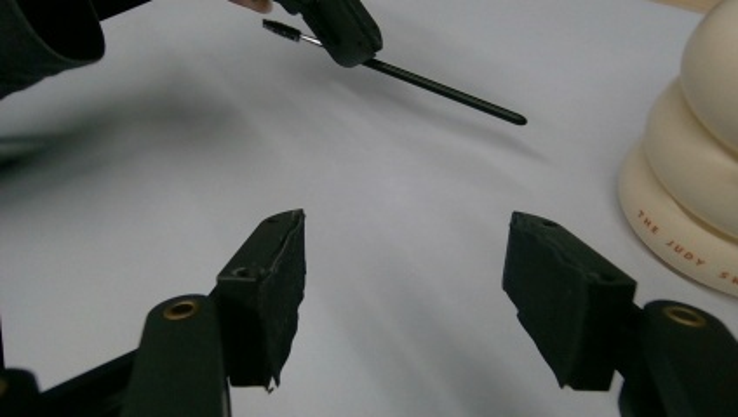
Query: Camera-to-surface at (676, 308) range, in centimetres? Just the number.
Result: 6.5
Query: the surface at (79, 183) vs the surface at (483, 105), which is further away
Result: surface at (79, 183)
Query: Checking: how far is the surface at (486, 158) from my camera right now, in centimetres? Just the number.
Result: 23.2
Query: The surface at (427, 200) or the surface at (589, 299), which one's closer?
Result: surface at (589, 299)
